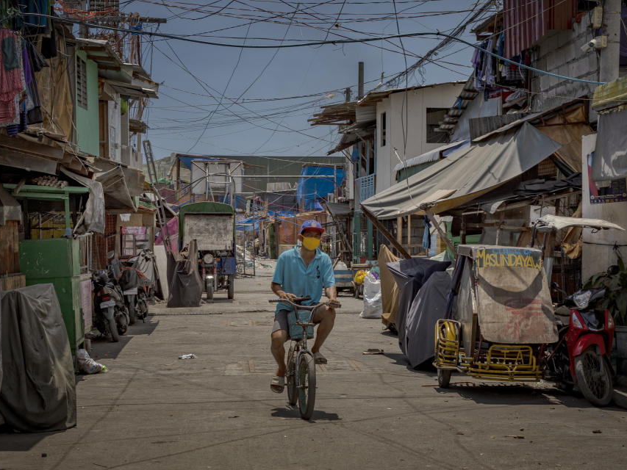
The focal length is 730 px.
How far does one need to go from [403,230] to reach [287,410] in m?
21.7

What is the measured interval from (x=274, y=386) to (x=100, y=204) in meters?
5.83

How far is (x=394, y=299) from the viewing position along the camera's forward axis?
14.4 meters

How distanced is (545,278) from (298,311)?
10.4ft

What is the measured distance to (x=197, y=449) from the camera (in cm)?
584

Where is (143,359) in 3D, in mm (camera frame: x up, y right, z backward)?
(-1936, -2638, -11293)

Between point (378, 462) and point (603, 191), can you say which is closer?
point (378, 462)

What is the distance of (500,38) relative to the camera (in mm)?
16423

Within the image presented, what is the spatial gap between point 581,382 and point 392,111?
2164 cm

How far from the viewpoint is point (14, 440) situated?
6293 mm

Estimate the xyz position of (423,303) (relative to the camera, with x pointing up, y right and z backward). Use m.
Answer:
(-0.99, 1.58, -10.46)

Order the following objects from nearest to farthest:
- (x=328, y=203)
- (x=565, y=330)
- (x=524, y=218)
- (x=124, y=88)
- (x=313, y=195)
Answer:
(x=565, y=330), (x=524, y=218), (x=124, y=88), (x=328, y=203), (x=313, y=195)

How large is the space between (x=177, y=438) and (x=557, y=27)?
11.0 metres

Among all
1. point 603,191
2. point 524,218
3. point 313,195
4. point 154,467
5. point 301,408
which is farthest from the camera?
point 313,195

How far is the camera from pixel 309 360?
6.97 meters

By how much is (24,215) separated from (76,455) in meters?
6.92

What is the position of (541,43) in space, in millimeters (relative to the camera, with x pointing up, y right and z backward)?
(3983, 4740, -15185)

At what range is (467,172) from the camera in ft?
41.8

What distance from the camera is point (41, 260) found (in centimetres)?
992

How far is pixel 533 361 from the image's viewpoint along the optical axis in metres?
8.28

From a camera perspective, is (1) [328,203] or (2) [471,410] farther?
(1) [328,203]

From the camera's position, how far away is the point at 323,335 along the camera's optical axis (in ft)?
24.8

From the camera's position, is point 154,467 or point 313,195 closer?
point 154,467
